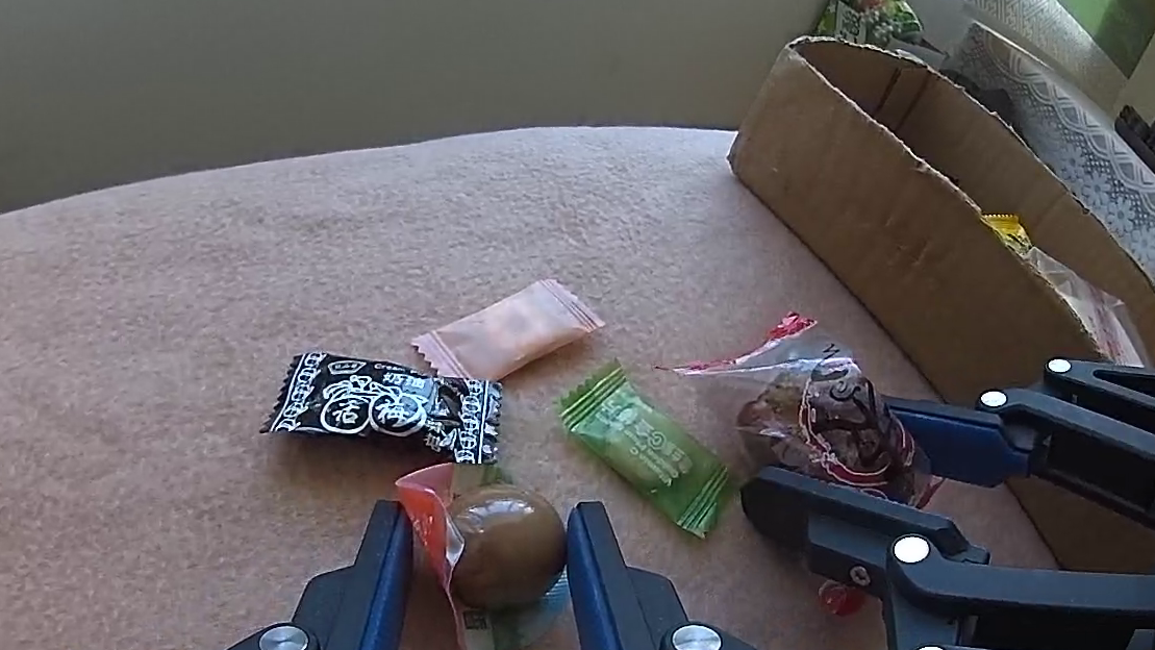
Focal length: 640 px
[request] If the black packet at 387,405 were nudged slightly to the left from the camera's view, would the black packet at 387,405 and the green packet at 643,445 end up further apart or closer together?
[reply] Further apart.
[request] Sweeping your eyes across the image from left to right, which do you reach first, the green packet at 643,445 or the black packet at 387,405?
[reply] The black packet.
